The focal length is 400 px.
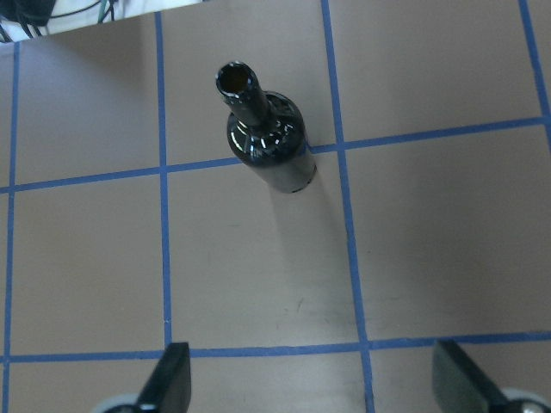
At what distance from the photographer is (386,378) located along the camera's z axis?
45.4 centimetres

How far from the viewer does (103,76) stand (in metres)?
0.586

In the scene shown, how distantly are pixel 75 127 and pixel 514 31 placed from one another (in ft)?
1.979

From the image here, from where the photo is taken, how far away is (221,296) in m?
0.503

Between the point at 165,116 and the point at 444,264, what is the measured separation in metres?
0.411

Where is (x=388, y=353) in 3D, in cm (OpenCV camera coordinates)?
(12.6, 17.0, 45.8)

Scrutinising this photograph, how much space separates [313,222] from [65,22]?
1.864 feet

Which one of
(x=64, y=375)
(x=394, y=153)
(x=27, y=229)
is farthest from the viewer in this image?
(x=27, y=229)

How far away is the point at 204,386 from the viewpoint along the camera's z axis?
0.489m

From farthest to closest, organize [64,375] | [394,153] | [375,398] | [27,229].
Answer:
[27,229] → [64,375] → [394,153] → [375,398]

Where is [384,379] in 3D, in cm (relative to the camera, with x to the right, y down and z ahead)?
(12.0, 19.9, 45.4)

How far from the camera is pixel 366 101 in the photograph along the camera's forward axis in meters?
0.508

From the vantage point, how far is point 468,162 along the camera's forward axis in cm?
47.4

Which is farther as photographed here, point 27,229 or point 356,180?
point 27,229

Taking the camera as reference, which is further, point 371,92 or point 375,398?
point 371,92

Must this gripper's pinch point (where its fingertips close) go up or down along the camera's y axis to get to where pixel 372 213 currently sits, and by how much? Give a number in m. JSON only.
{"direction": "up", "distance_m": 0.049}

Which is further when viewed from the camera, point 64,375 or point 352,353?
point 64,375

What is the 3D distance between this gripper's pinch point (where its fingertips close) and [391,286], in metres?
0.333

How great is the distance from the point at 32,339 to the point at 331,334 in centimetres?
40.6

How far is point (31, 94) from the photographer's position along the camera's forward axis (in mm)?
605

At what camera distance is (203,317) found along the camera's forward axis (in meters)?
0.503

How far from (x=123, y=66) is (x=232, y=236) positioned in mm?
303

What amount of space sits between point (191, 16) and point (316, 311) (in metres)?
0.445

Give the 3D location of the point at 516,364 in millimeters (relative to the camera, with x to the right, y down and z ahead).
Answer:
(259, 173, 433)

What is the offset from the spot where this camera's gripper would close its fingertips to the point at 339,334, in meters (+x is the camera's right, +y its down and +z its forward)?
(0.059, 0.094, 0.310)

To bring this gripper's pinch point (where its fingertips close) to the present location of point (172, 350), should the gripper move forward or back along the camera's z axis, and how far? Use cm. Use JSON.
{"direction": "back", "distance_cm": 2.3}

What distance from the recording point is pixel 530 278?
44.3cm
